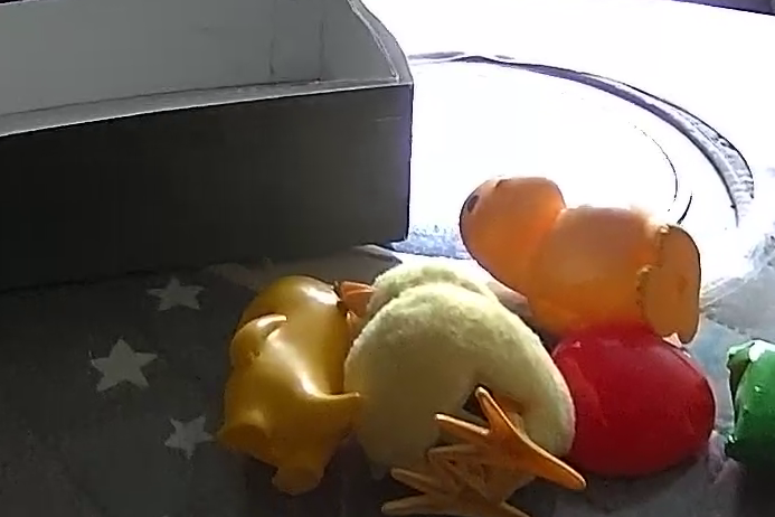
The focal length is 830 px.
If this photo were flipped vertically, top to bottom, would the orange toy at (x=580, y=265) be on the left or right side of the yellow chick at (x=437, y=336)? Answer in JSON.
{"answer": "right"}
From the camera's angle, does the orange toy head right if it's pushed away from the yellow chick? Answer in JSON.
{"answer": "yes"}
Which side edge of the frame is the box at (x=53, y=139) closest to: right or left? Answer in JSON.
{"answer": "left"}
